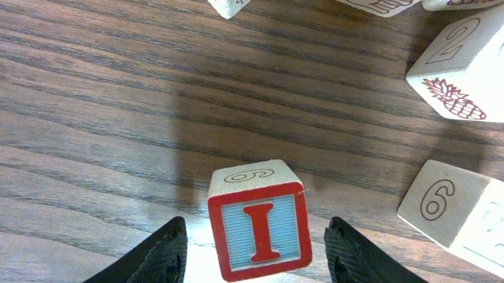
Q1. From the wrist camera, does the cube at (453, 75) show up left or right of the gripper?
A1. right

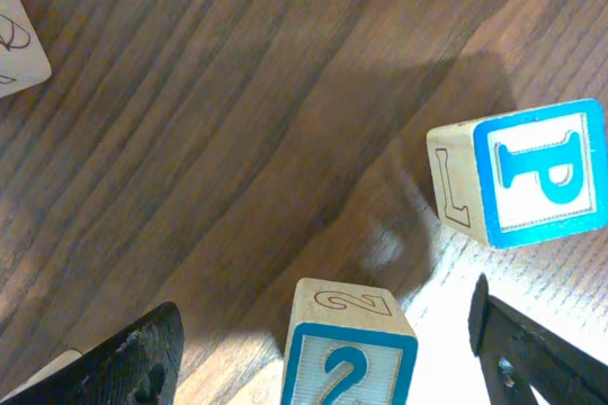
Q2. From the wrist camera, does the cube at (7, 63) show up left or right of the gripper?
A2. left

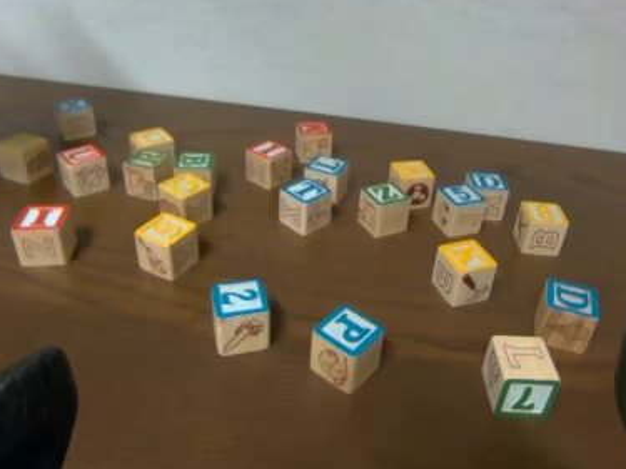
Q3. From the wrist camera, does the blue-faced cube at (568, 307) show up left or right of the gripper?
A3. right

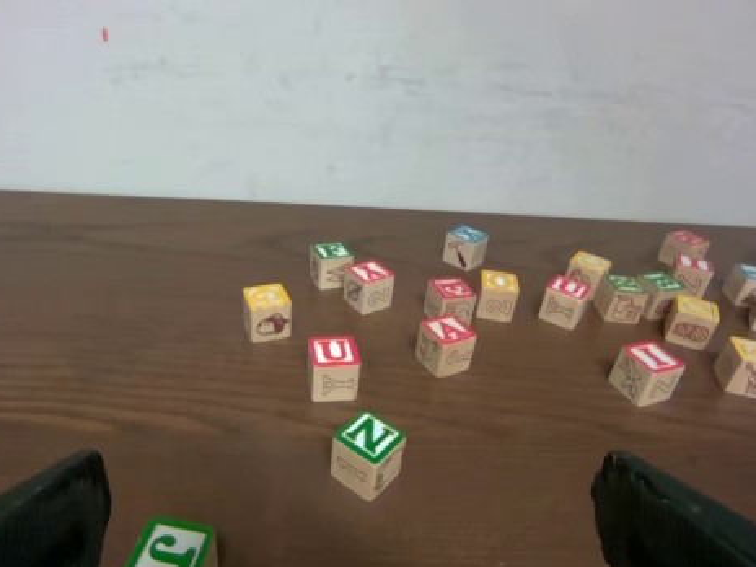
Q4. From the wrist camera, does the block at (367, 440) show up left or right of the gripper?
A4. right

